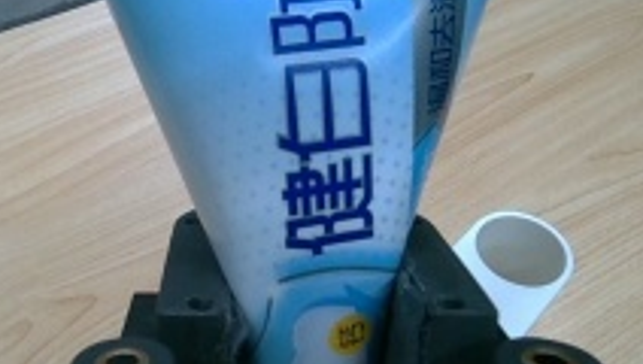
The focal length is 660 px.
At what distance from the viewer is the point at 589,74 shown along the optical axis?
0.365 metres

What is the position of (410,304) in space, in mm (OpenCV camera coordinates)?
(10, 15, 81)

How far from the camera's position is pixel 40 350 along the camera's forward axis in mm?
222

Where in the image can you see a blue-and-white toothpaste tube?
[301, 86]

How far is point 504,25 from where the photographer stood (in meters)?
0.391

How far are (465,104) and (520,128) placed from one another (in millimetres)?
28

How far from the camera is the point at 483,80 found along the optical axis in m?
0.354

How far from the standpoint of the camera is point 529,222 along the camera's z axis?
6.10 inches

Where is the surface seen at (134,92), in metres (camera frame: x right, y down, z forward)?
(-0.094, -0.045, 0.323)

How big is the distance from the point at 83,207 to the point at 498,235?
18.1 centimetres

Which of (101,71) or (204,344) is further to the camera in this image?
(101,71)

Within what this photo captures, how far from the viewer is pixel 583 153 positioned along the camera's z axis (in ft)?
1.055

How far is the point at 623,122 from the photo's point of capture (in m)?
0.340

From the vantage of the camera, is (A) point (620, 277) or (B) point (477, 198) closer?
(A) point (620, 277)

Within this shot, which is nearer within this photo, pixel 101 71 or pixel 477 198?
pixel 477 198

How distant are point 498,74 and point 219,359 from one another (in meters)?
0.311

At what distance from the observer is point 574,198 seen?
0.301 meters
